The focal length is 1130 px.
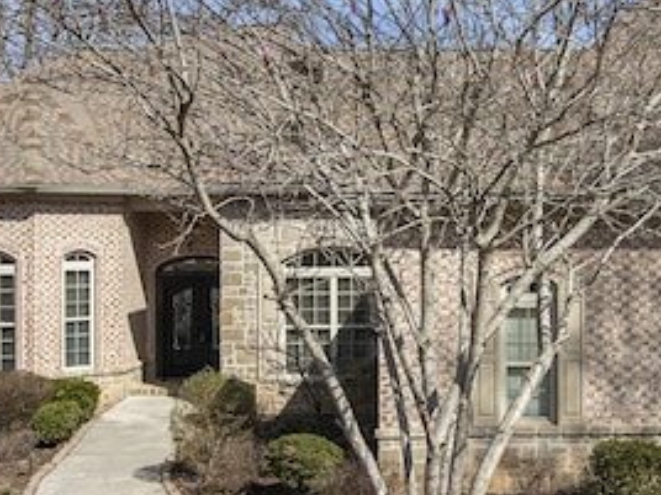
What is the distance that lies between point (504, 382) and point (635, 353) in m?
1.62

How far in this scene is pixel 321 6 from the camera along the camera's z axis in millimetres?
8005

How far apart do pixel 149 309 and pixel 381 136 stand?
14291mm

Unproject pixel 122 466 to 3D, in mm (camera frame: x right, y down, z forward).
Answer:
(-2771, 2944, 15283)

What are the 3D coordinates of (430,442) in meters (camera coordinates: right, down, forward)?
(0.69, 1.34, 7.64)

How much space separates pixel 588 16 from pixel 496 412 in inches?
265

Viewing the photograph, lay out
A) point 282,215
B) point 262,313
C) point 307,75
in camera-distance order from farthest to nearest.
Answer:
1. point 262,313
2. point 282,215
3. point 307,75

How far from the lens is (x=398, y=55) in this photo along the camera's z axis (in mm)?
8101

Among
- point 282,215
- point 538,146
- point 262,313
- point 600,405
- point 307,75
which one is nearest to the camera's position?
point 538,146

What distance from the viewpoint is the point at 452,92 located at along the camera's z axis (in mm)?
7854

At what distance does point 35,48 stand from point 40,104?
13958 millimetres

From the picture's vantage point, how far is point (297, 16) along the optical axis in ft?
26.2

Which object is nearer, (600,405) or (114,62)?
(114,62)

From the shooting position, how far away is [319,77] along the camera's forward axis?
8.13m

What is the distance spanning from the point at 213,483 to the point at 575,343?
15.3 ft

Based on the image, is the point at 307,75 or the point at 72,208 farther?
the point at 72,208

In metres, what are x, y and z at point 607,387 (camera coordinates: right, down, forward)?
(3.34, 1.69, 13.26)

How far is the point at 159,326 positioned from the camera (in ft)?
72.2

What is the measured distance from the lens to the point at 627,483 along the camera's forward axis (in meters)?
11.6

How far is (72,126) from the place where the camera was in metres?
20.8

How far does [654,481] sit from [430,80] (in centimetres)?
589

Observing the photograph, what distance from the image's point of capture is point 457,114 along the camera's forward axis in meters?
7.55

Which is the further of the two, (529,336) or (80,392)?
(80,392)
